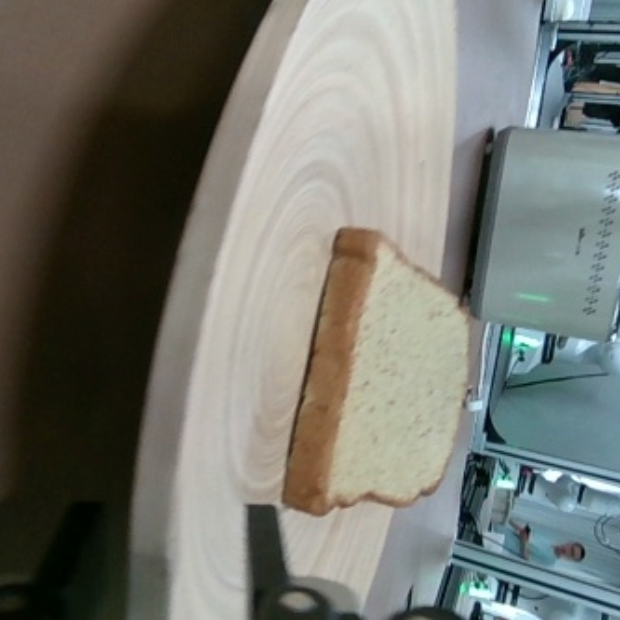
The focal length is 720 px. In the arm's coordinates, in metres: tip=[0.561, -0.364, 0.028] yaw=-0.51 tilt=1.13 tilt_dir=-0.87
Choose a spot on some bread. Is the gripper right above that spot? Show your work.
Bread: pixel (382, 377)
Going straight down, the gripper lands at: (174, 545)
Error right in the image ≈ 0.158 m
Error up in the image ≈ -0.042 m, after correcting for the viewing angle (in raw pixels, the point is above the landing spot)
Image right, in the arm's axes = (cos(yaw), sin(yaw)) = (cos(-0.51), sin(-0.51)) = (0.873, -0.488)
Image up, in the arm's axes = (-sin(yaw), cos(yaw)) = (0.488, 0.873)
Move = error right × image right + error up × image up = 0.158 × (0.873, -0.488) + (-0.042) × (0.488, 0.873) = (0.117, -0.114) m
New position = tip + move = (0.561, -0.364) + (0.117, -0.114) = (0.678, -0.478) m
Distance to move = √(0.117² + (-0.114)²) = 0.163 m
Lined up (within 0.02 m)? 0.163 ≥ 0.02, so no
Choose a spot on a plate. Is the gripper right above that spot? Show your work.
Plate: pixel (308, 190)
Going straight down, the gripper lands at: (174, 545)
Error right in the image ≈ 0.118 m
Error up in the image ≈ 0.049 m
Image right, in the arm's axes = (cos(yaw), sin(yaw)) = (cos(-0.51), sin(-0.51)) = (0.873, -0.488)
Image up, in the arm's axes = (-sin(yaw), cos(yaw)) = (0.488, 0.873)
Move = error right × image right + error up × image up = 0.118 × (0.873, -0.488) + 0.049 × (0.488, 0.873) = (0.127, -0.015) m
New position = tip + move = (0.561, -0.364) + (0.127, -0.015) = (0.688, -0.379) m
Distance to move = √(0.127² + (-0.015)²) = 0.128 m
Lined up (within 0.02 m)? 0.128 ≥ 0.02, so no
